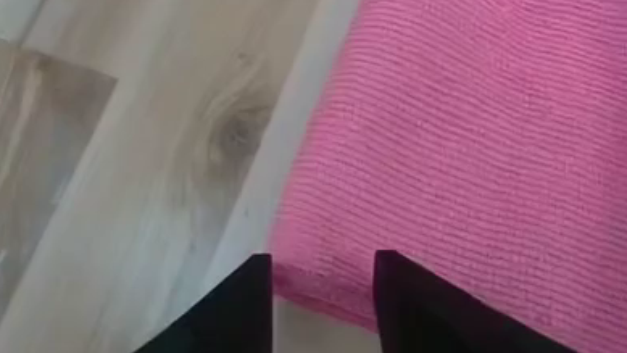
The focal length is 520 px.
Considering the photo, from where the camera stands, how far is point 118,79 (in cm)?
14.2

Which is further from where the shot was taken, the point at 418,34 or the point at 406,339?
the point at 418,34

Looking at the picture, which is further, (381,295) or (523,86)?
(523,86)

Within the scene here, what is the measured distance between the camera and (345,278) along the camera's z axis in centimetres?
11.8

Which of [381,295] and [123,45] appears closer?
[381,295]

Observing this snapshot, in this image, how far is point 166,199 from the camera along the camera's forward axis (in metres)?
0.133

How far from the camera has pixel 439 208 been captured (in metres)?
0.126

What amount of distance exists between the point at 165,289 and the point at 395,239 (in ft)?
0.189

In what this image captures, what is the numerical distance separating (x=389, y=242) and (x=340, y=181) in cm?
1.8

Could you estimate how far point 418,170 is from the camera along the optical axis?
0.128 meters

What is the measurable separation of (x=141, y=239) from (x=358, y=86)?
2.62 inches

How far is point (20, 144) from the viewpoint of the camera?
0.447ft

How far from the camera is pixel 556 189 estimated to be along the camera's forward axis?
0.433 ft

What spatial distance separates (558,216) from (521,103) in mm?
30

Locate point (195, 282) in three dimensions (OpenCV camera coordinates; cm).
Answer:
(-2.9, 2.6, 12.8)

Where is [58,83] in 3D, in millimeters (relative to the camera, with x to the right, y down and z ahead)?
(-72, -26, 141)

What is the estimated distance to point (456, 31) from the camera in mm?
138

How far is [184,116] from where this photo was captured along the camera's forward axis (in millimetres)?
139

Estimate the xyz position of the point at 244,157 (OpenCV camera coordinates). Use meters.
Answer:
(-0.019, -0.005, 0.137)

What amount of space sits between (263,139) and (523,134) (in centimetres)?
6.6

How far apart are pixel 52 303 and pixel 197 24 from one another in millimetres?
85
